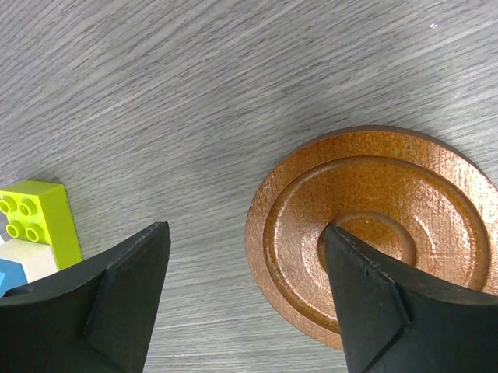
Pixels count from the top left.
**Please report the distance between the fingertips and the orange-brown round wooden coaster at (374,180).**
Around 58 mm to the orange-brown round wooden coaster at (374,180).

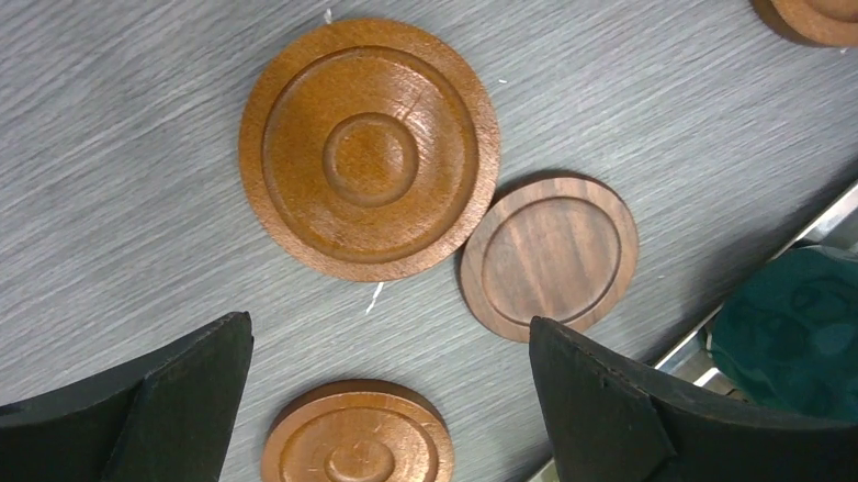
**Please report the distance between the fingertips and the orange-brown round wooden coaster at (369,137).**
Around 89 mm to the orange-brown round wooden coaster at (369,137).

